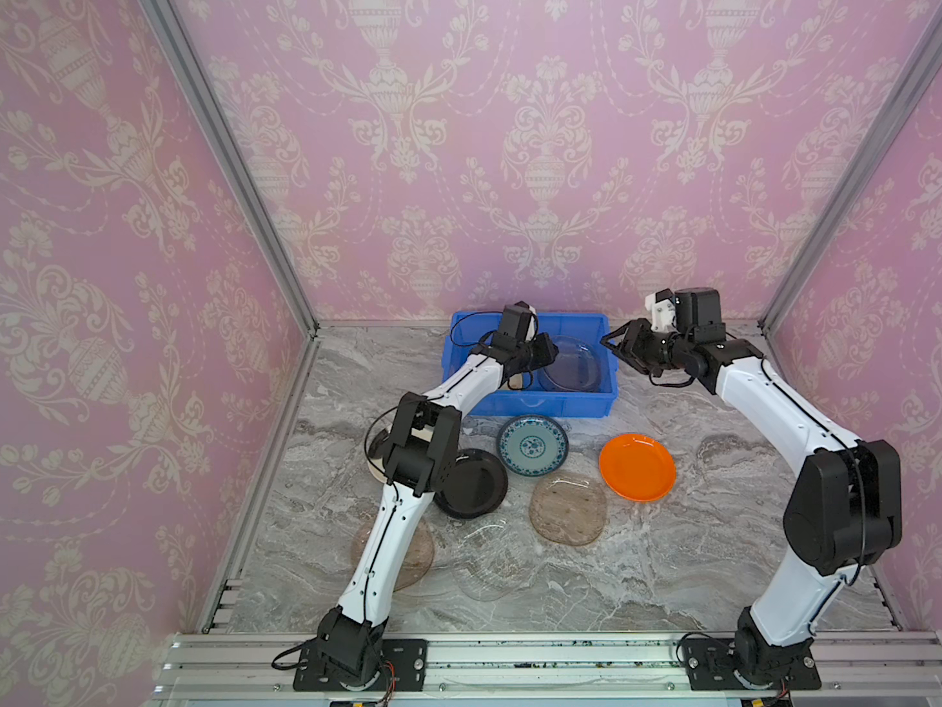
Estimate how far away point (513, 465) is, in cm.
97.3
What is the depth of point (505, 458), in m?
0.981
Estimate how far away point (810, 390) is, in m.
1.112
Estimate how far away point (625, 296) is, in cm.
120.2
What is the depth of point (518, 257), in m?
1.116
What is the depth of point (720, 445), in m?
1.009
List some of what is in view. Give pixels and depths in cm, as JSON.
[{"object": "black round plate", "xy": [463, 482], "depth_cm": 93.7}]
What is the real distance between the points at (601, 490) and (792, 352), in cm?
64.3
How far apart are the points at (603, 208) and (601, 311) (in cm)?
30.6
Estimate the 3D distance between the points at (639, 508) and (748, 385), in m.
0.409
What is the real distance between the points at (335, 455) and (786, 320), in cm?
112.9
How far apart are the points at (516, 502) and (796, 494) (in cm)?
52.6
